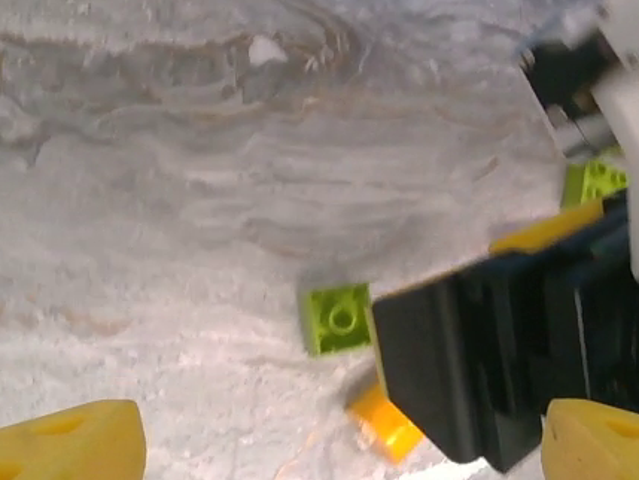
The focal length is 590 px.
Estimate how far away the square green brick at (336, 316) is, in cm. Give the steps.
Real size: about 3.1 cm
Opposite edges: (332, 288), (343, 351)
Size in pixels = sqrt((343 - 332)^2 + (351 - 288)^2) = 64 px
Depth = focal length * real size / size in pixels = 590 * 3.1 / 64 = 28.6 cm
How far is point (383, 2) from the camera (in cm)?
35.8
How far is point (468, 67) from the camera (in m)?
0.367
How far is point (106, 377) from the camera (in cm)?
26.5
